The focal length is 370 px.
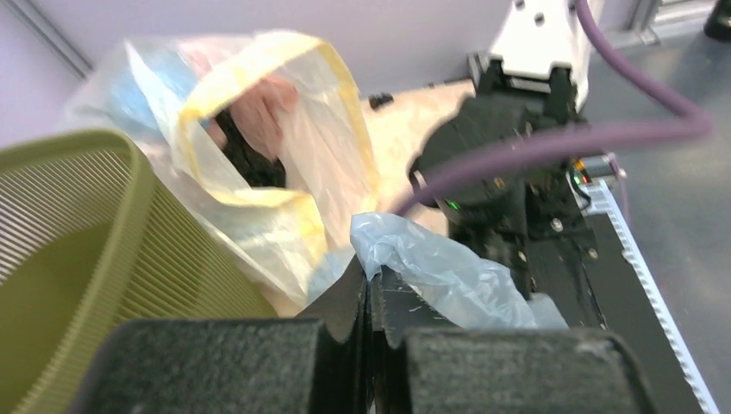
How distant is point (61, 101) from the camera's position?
67.6cm

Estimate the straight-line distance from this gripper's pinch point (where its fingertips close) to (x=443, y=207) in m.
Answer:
0.082

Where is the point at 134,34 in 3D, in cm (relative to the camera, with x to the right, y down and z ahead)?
(-43.4, -31.5, 67.2)

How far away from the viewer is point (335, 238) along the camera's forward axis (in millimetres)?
520

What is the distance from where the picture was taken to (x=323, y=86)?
47.5cm

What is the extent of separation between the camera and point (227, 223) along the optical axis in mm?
394

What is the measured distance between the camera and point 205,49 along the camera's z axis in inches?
18.04

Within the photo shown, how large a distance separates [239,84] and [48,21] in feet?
1.826

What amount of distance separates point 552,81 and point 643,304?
29.8 cm

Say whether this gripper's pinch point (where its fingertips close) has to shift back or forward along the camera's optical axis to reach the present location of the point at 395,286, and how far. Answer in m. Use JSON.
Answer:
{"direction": "back", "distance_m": 0.049}

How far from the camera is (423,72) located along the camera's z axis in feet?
2.469

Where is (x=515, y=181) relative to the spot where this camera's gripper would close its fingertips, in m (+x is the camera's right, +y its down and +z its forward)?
(0.074, -0.032, 0.042)

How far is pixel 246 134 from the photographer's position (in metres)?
0.556

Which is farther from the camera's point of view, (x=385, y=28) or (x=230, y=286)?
(x=385, y=28)

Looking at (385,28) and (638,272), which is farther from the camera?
(385,28)

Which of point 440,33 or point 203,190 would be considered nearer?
point 203,190

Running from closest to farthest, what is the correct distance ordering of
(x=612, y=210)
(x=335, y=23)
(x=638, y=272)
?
1. (x=638, y=272)
2. (x=612, y=210)
3. (x=335, y=23)

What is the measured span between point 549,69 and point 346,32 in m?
0.509

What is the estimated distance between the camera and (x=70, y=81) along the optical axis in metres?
0.698

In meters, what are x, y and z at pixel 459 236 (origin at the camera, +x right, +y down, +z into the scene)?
(0.061, 0.021, 0.261)

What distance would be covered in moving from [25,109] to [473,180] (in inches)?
30.37

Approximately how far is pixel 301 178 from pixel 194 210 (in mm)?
202

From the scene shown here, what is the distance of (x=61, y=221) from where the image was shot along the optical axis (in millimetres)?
366

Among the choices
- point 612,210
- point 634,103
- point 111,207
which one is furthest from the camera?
point 634,103

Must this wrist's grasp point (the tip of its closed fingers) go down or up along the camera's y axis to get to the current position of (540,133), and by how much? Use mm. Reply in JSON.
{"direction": "up", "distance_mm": 71}

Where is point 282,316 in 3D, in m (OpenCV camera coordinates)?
(-0.019, 0.024, 0.081)

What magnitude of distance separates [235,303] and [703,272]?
0.509m
